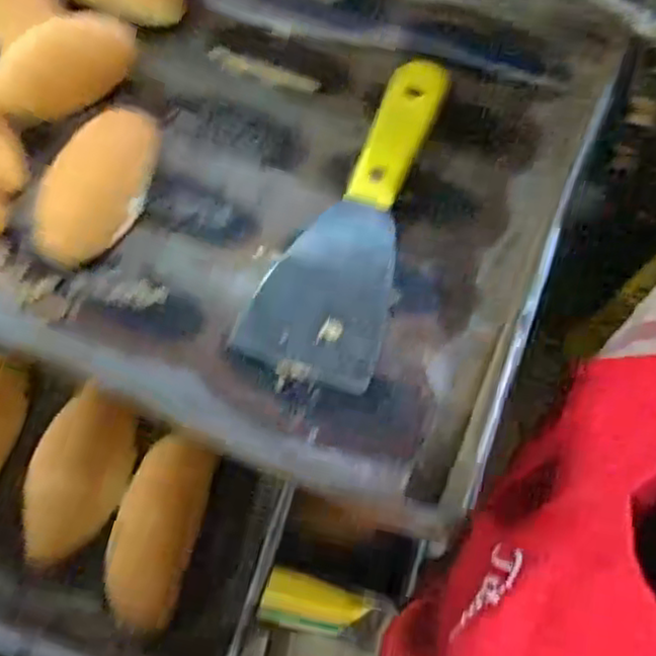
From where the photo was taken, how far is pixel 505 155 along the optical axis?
406 millimetres

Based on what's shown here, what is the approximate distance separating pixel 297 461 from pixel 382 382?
0.188 feet

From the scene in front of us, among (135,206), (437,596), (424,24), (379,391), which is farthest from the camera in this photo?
(424,24)

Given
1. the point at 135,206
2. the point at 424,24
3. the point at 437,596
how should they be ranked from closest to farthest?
the point at 437,596 < the point at 135,206 < the point at 424,24

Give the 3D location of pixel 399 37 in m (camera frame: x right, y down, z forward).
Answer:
(0.047, -0.189, 0.450)

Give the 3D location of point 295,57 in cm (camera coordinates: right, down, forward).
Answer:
(-2.1, -17.2, 43.7)

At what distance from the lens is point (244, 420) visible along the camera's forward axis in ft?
1.095

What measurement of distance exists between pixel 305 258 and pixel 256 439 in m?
0.101

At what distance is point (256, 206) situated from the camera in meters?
0.387

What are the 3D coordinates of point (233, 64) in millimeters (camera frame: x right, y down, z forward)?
(-59, -164, 429)

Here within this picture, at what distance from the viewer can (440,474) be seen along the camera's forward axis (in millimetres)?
324

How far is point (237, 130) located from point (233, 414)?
177 millimetres

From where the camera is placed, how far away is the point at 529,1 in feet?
1.467

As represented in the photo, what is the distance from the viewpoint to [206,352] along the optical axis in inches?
13.73

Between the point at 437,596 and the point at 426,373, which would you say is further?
the point at 426,373

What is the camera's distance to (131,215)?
0.376 meters

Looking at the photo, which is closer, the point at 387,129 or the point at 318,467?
the point at 318,467

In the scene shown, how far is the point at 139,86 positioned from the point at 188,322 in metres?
0.154

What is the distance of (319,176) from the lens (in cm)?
39.8

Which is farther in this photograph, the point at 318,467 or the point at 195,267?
the point at 195,267

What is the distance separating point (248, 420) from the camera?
13.14 inches

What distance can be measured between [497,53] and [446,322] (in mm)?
198

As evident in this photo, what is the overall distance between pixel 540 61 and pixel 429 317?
0.200 metres
